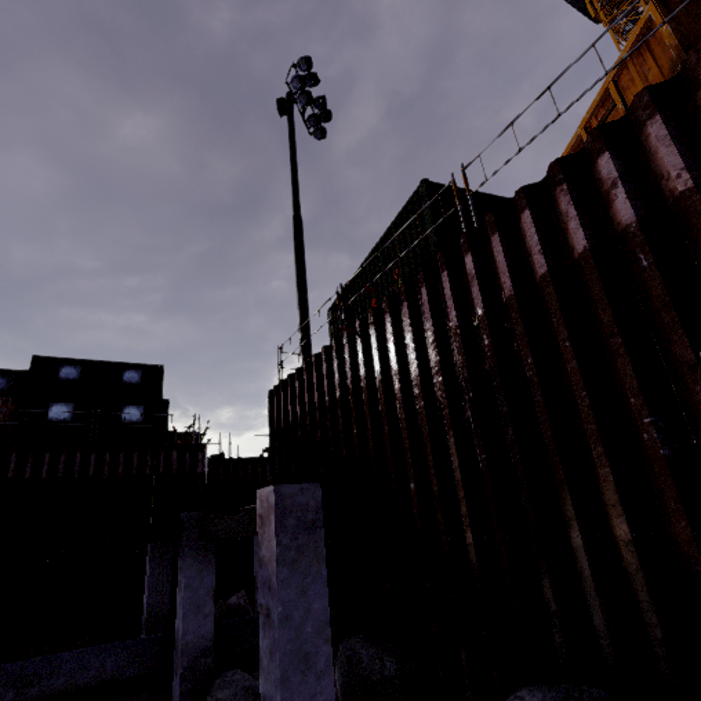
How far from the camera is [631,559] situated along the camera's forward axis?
4093mm

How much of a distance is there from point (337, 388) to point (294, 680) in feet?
17.2

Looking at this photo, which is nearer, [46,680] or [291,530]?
[291,530]

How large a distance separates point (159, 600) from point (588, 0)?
1891 inches

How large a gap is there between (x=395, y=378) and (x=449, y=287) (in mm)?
1815

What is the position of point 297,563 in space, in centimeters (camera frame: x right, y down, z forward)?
(-60, 237, 498)

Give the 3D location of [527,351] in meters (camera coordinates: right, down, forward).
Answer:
(2.07, 0.00, 5.23)

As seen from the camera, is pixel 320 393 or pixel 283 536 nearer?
pixel 283 536

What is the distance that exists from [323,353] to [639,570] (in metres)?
6.87

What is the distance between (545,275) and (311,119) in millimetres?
14440

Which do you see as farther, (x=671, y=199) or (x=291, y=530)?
(x=291, y=530)

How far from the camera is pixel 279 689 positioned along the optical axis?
4.50 m

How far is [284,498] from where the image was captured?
5.17m

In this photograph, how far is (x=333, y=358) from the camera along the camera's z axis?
9705 millimetres

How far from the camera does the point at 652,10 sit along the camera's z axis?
520 cm

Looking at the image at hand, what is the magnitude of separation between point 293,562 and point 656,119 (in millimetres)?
5821

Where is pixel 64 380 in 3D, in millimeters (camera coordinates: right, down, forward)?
(-14220, 1442, 21598)

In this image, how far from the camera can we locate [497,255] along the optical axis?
18.9ft

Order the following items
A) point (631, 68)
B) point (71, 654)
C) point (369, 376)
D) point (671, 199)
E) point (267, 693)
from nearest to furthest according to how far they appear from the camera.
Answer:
point (671, 199)
point (267, 693)
point (631, 68)
point (369, 376)
point (71, 654)

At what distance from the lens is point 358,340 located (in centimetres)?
860

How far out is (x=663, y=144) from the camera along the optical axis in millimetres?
4146

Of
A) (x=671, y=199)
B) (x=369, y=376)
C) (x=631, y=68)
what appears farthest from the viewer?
(x=369, y=376)

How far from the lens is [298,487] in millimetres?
5302
